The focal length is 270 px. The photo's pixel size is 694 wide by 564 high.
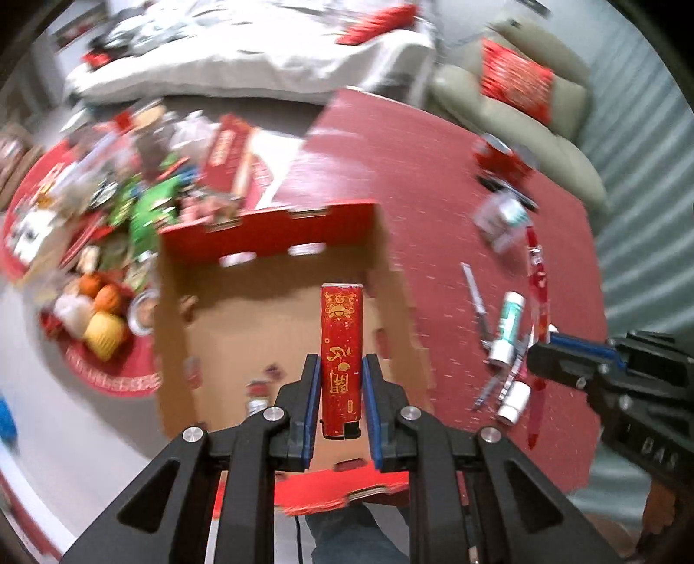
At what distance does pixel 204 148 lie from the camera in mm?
534

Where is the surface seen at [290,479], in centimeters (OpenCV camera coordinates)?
(-5.8, 21.1, 25.1)

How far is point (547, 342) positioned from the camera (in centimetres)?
11.6

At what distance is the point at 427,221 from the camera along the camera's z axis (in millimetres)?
408

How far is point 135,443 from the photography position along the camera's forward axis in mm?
663

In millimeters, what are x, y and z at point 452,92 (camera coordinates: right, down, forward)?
(439, -805, 753)

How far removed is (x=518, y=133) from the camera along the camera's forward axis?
775 mm

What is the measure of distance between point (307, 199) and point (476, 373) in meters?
0.364

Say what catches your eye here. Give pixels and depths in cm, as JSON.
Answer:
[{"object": "red lighter", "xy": [341, 359], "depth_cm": 12.1}, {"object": "cardboard box", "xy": [270, 313], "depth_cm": 32.3}]

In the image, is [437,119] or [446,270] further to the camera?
[437,119]

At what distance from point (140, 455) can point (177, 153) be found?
103.3cm

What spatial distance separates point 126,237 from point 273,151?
2.876 feet

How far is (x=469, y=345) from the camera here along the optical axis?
351mm

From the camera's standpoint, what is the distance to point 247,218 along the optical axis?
0.856ft

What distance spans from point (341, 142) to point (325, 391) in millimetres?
468

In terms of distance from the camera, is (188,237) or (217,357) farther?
(217,357)

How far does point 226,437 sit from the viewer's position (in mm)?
72

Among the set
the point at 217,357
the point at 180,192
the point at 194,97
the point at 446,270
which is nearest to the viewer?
the point at 217,357
